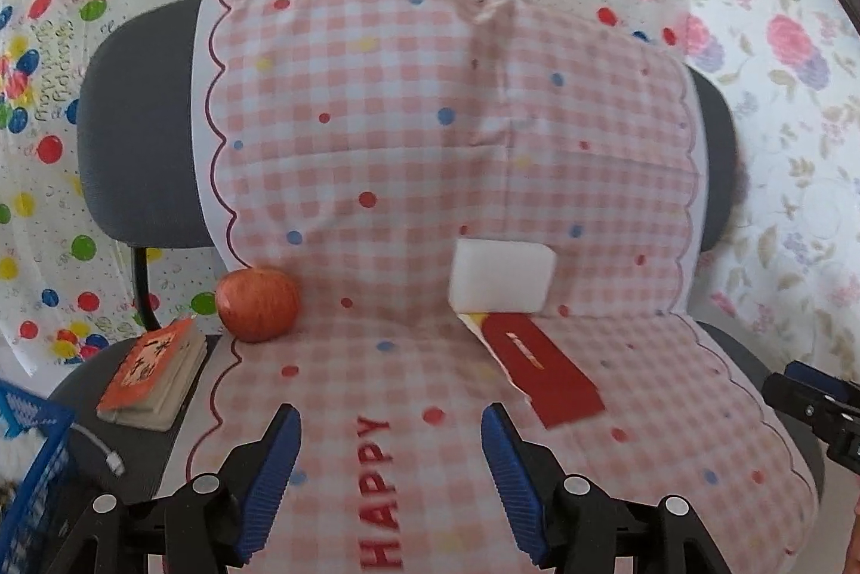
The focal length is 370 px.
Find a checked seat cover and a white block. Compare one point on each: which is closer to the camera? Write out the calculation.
Checked seat cover: pixel (654, 451), depth ≈ 22.1 cm
White block: pixel (502, 276), depth ≈ 34.3 cm
Comparison: 22.1 < 34.3
Closer to the camera: checked seat cover
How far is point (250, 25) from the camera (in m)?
0.238
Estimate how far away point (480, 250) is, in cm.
33.1
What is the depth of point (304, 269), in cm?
35.5
